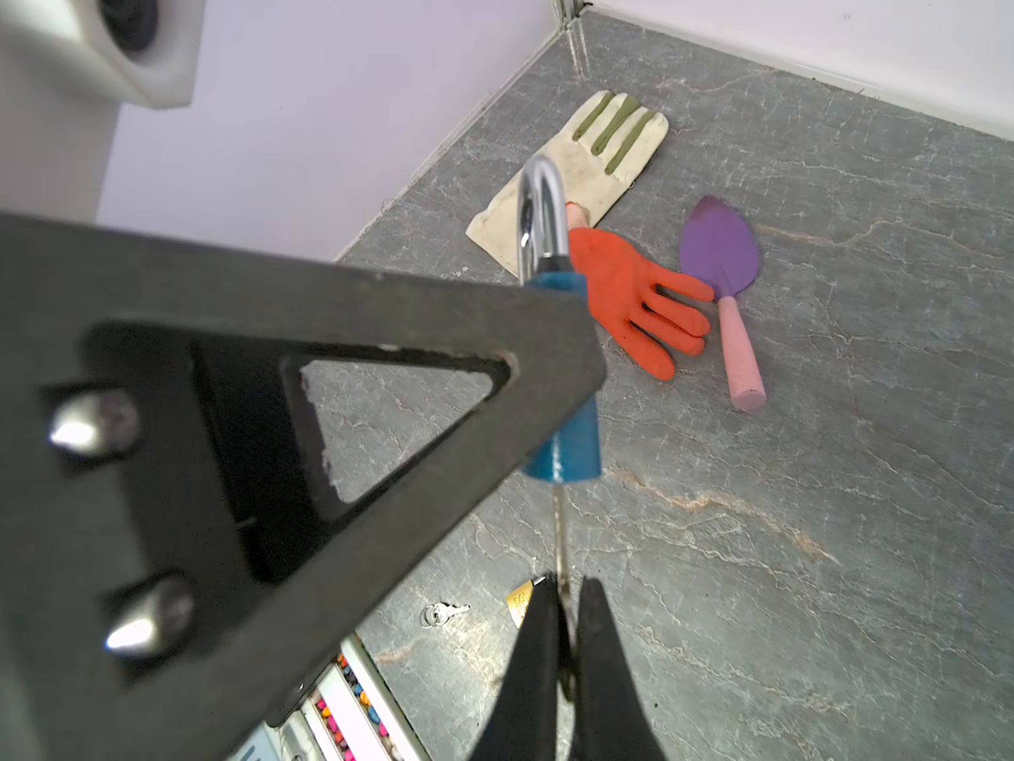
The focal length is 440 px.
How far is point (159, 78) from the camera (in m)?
0.09
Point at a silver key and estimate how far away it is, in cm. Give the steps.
Location: (437, 612)
Edge pixels: (421, 618), (469, 607)
Apparent span = √((469 - 421)² + (618 - 607)²) = 49 px
True span ≈ 4.3 cm
Distance from the camera = focal length · true span / apparent span = 440 · 4.3 / 49 = 38.6 cm
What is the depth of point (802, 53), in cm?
51.2
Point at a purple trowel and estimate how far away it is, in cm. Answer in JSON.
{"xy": [719, 254], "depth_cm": 42.7}
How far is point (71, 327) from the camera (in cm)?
4.6
